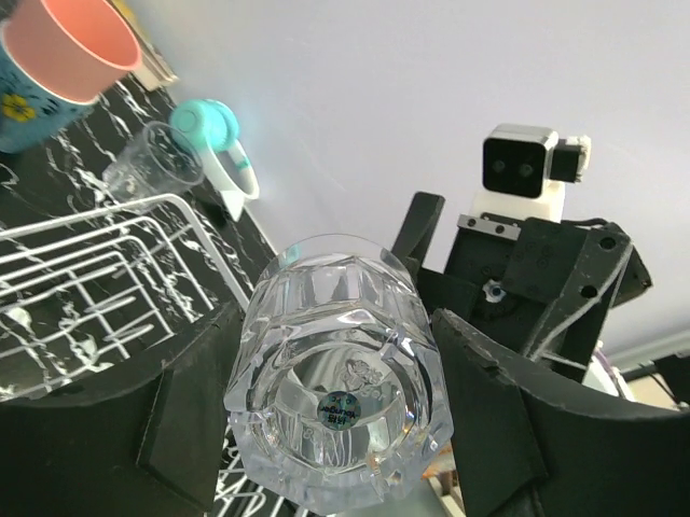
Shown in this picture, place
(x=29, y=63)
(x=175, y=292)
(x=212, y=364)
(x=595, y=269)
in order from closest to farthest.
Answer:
(x=212, y=364), (x=595, y=269), (x=29, y=63), (x=175, y=292)

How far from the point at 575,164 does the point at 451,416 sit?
211 mm

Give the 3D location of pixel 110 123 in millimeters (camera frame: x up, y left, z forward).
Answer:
(183, 310, 546)

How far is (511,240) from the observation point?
0.276 m

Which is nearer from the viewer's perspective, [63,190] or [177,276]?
[63,190]

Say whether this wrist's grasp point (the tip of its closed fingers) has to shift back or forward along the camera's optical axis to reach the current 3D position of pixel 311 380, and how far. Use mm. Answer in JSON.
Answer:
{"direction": "back", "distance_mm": 28}

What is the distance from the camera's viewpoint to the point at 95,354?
38.8 cm

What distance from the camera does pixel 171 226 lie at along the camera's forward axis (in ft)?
1.826

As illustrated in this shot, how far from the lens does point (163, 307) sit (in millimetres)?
481

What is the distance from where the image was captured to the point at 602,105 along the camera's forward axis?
0.647m

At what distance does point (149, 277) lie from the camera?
0.485m

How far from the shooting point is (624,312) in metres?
0.756

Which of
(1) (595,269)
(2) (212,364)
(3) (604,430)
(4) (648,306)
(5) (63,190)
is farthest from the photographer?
(4) (648,306)

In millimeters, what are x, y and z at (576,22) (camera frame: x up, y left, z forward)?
(357, -341, 616)

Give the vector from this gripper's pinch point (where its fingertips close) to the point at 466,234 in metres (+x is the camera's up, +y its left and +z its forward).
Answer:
(0.039, -0.087, 0.151)

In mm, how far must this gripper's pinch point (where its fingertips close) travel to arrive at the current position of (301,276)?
20

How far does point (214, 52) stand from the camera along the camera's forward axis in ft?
2.423

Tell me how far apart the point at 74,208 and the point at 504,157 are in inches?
16.74

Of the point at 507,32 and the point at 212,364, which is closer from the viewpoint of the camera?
the point at 212,364

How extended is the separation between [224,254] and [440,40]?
0.476 meters

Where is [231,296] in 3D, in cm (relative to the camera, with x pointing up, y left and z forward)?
(-4.9, 16.3, 59.6)

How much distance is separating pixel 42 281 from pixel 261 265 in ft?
1.151

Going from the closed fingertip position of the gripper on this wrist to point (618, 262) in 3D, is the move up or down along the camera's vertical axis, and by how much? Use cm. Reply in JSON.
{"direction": "up", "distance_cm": 1.9}

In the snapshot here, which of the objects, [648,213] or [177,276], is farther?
[648,213]

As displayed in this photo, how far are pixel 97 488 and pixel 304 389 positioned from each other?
66mm

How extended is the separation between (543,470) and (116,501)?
0.068 m

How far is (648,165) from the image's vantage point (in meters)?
0.664
